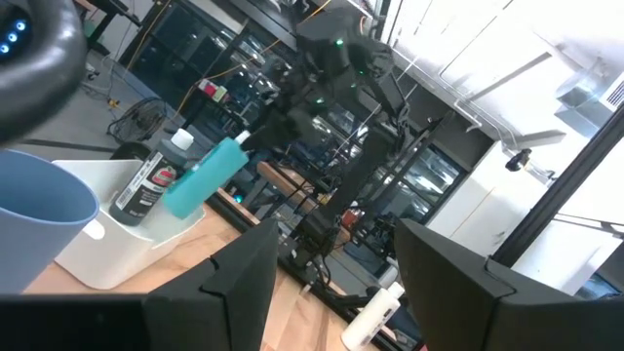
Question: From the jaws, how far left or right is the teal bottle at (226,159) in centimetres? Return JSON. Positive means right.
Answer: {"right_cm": -14.1}

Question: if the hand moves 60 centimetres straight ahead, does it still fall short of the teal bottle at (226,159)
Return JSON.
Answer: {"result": false}

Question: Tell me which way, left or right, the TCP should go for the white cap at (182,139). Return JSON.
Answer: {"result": "left"}

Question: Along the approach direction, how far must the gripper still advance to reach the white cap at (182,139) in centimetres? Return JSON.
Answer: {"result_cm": 36.6}

